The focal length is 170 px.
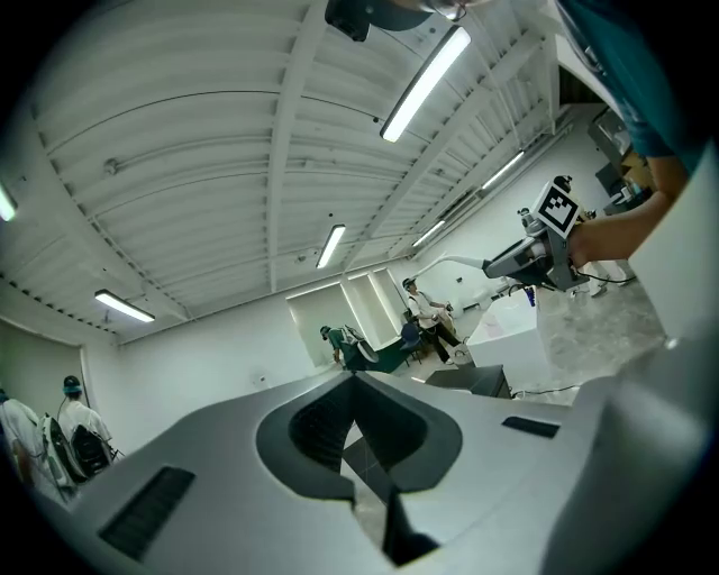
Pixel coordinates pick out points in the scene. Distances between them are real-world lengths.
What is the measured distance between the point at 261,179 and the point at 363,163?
1.154 meters

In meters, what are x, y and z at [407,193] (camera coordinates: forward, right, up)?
(2.388, 0.764, 1.463)

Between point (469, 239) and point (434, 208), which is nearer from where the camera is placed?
point (434, 208)

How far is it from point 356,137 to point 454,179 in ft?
8.339

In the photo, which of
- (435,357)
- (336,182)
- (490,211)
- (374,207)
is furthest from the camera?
(490,211)

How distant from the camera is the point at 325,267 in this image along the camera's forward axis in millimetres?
4231

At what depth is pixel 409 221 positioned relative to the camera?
3.812 meters

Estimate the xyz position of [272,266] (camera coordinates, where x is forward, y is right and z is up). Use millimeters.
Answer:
(2544, -1376, 334)

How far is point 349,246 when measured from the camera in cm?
376.0

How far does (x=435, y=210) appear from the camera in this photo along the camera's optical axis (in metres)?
3.675

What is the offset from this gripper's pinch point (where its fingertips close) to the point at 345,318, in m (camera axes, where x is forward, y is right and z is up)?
(4.185, -0.334, -0.745)

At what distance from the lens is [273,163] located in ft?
3.666

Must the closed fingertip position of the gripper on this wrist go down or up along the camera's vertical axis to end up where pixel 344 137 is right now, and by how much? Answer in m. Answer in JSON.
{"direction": "up", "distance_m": 1.512}

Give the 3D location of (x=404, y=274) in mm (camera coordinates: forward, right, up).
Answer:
(5231, 1481, 407)

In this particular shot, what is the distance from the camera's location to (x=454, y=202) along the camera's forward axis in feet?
12.707

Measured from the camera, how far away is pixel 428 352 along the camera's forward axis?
3.479m

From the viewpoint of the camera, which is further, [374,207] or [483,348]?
[374,207]

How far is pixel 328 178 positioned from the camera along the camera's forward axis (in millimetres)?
1734

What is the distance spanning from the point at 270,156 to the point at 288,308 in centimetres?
309.1

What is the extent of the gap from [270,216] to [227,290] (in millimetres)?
2040

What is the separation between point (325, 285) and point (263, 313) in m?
1.669

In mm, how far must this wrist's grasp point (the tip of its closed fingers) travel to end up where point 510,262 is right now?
272

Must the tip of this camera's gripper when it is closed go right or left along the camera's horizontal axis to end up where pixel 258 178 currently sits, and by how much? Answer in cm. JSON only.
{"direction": "left", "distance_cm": 94.9}

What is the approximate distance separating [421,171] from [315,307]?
3493mm

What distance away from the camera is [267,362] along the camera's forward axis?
9.780 ft

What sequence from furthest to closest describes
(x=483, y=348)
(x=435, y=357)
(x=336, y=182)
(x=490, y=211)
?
(x=490, y=211)
(x=435, y=357)
(x=336, y=182)
(x=483, y=348)

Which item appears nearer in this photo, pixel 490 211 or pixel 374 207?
pixel 374 207
